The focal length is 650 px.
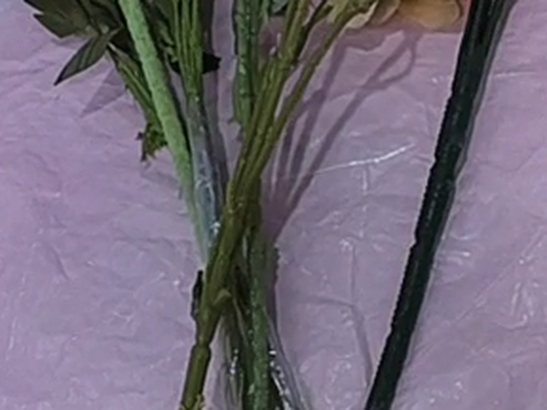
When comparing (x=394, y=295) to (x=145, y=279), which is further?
(x=145, y=279)

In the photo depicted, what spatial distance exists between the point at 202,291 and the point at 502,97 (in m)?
0.118

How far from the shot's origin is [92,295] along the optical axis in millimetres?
221

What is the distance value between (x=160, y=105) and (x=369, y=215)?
3.26 inches

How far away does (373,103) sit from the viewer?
0.726ft

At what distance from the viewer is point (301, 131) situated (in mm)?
224

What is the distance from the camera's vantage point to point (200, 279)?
193 mm

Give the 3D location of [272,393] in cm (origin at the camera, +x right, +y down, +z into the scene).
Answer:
(-0.1, 5.8, 19.2)

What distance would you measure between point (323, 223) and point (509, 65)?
0.280ft

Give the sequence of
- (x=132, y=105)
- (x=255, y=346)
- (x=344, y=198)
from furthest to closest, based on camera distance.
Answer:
(x=132, y=105), (x=344, y=198), (x=255, y=346)

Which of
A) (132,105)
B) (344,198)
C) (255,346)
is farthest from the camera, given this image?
(132,105)

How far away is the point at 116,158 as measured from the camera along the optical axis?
240 mm

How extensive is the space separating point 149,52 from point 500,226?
13.9 cm

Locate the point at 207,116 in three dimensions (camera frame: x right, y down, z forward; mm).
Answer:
(-24, -32, 230)

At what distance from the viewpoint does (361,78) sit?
0.226 m

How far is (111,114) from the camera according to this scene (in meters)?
0.250

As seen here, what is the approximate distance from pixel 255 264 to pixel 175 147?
5.2cm

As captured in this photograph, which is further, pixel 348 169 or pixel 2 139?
pixel 2 139

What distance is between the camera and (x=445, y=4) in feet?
0.737

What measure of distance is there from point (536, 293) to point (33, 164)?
193 mm

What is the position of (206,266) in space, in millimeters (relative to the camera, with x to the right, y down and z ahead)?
(-20, 18, 193)

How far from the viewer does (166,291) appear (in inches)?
8.45

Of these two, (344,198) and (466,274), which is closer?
(466,274)
